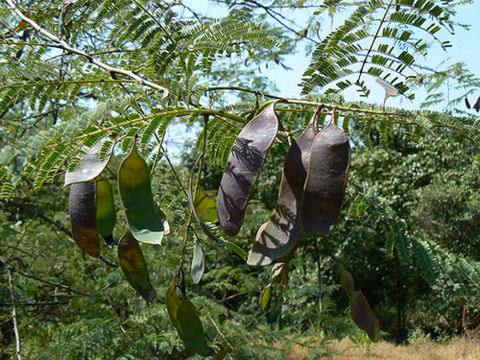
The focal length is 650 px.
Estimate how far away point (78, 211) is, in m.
0.472
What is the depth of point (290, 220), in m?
0.427
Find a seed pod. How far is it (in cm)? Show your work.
Pixel: (286, 204)
Endpoints: (265, 264), (319, 107)
Size in pixels = √((319 − 265)² + (264 − 107)²) = 166 px
Real size ≈ 11.0 cm
Distance = focal length × real size / size in pixels = 650 × 11.0 / 166 = 43.1 cm
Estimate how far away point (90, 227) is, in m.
0.479
